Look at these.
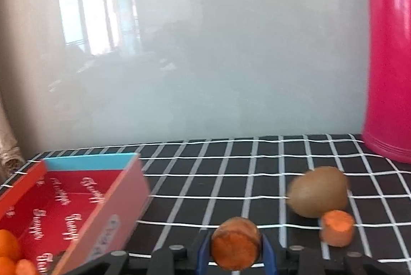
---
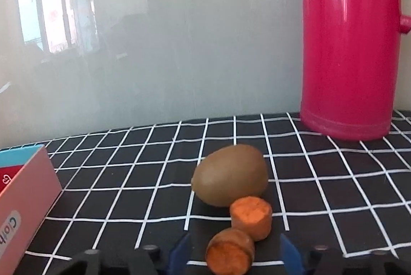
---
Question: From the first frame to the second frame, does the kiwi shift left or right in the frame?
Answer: Left.

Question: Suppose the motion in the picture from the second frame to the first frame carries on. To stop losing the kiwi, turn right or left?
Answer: Right.

